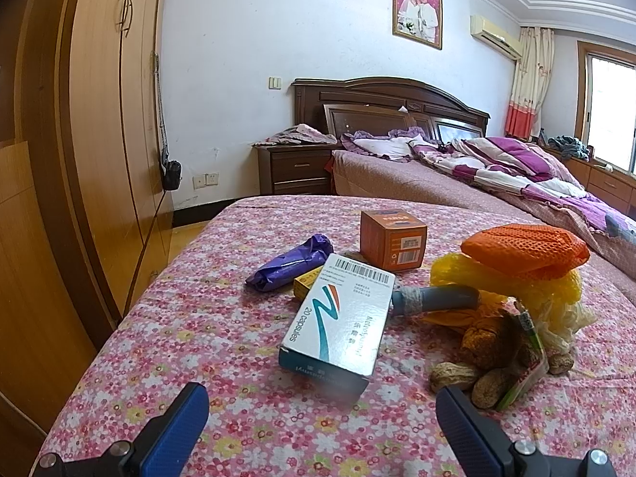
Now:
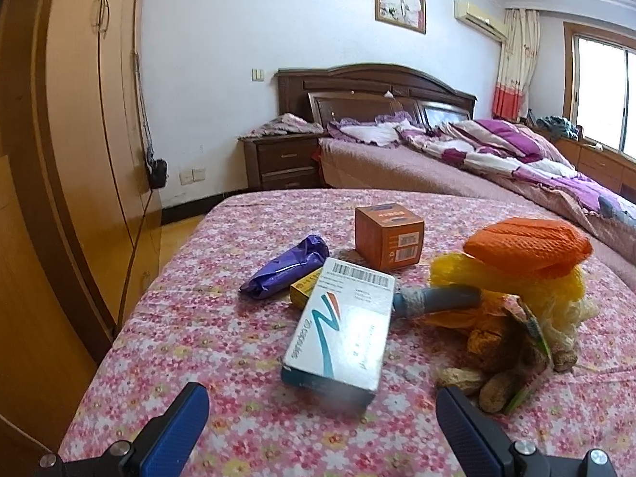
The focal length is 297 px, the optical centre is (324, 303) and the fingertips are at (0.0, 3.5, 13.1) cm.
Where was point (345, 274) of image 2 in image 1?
[346, 269]
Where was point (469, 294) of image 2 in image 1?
[467, 295]
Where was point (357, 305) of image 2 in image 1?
[356, 297]
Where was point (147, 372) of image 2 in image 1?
[150, 352]
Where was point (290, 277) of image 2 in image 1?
[294, 272]
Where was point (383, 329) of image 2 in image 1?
[380, 321]
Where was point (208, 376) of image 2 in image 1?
[208, 359]
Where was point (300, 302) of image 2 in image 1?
[302, 295]
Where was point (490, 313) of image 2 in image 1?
[487, 315]
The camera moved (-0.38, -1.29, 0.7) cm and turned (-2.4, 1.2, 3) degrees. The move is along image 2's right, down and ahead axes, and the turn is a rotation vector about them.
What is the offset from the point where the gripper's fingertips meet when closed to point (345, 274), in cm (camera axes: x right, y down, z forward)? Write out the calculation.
In image 1: (346, 269)
Lens distortion: small
Without the rotation = (346, 269) rotated by (2.4, -1.2, -3) degrees = (338, 255)
Shift in y = 255 - 274 = -19 px
Pixels from centre = 255 - 303 = -48 px
Depth = (focal length × move down - pixels from centre × move ahead) / shift = (297 × (-1.29) - (-48) × 0.7) / (-19) = (-383.13 - (-33.6)) / (-19) = -349.53 / (-19) = 18.4 cm
Right of the camera = (x - centre x) × depth / focal length = (345 - 324) × 18.4 / 297 = 1.3 cm
Down from the camera = (y - centre y) × depth / focal length = (274 - 303) × 18.4 / 297 = -1.8 cm
Offset = (right, down, depth) - fingertips = (1.3, -1.8, 18.4) - (0.0, 3.5, 13.1) = (1.3, -5.3, 5.3) cm
Between the fingers? no
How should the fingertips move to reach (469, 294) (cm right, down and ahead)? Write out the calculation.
In image 1: (467, 295)
Lens distortion: large, but it has little effect on this depth
Without the rotation = (467, 295) rotated by (2.4, -1.2, -3) degrees = (459, 275)
Shift in y = 275 - 294 = -19 px
Pixels from centre = 275 - 303 = -28 px
Depth = (focal length × move down - pixels from centre × move ahead) / shift = (297 × (-1.29) - (-28) × 0.7) / (-19) = (-383.13 - (-19.6)) / (-19) = -363.53 / (-19) = 19.1 cm
Right of the camera ≈ 10.2 cm
Down from the camera ≈ -0.6 cm
Offset = (right, down, depth) - fingertips = (10.2, -0.6, 19.1) - (0.0, 3.5, 13.1) = (10.2, -4.1, 6.0) cm
Between the fingers? no
